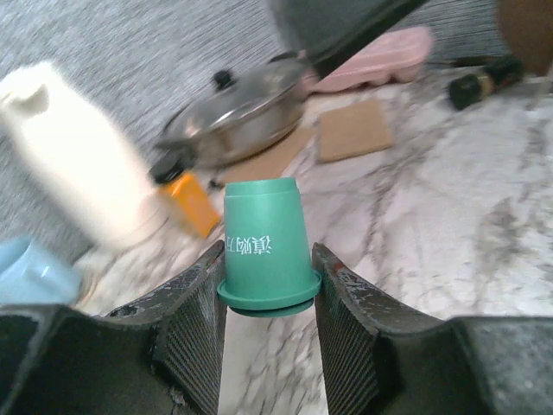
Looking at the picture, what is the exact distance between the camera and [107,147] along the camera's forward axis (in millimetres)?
434

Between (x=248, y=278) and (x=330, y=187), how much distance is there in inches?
13.58

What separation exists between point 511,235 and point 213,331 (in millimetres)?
295

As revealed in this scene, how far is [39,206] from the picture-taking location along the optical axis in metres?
0.53

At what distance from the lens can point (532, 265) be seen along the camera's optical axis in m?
0.27

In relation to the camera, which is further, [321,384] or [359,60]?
[359,60]

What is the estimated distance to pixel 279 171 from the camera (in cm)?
50.1

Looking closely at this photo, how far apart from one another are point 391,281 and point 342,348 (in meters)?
0.23

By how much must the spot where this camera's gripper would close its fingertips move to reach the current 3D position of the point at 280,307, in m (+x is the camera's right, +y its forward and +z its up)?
(0.007, -0.048, -0.012)

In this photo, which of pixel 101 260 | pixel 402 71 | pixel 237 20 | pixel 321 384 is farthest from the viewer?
pixel 237 20

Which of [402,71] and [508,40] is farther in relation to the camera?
[402,71]

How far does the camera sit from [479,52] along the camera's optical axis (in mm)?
578

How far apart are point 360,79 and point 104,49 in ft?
1.43

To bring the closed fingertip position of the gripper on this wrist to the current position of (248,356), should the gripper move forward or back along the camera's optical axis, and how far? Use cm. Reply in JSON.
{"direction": "forward", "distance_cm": 14.7}

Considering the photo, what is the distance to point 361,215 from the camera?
0.38m

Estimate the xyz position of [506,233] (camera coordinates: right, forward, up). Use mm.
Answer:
(204, 296, -21)

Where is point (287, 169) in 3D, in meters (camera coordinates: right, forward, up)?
(0.016, 0.503, 0.058)

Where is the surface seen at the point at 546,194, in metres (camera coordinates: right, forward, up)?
(0.252, 0.312, 0.014)

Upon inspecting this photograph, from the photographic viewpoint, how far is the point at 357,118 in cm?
52.8

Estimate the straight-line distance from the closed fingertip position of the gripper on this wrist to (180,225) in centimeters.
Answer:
37.1

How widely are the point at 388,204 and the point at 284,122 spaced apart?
22.4 cm

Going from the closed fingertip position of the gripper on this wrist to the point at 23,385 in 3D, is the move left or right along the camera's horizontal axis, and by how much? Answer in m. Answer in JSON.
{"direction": "left", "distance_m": 0.017}

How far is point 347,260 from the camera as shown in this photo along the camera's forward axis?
338mm

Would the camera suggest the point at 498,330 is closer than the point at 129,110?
Yes

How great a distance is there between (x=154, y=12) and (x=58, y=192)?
377 millimetres

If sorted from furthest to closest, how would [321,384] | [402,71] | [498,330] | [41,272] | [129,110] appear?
[129,110]
[402,71]
[41,272]
[321,384]
[498,330]

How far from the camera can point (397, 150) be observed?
44.4 cm
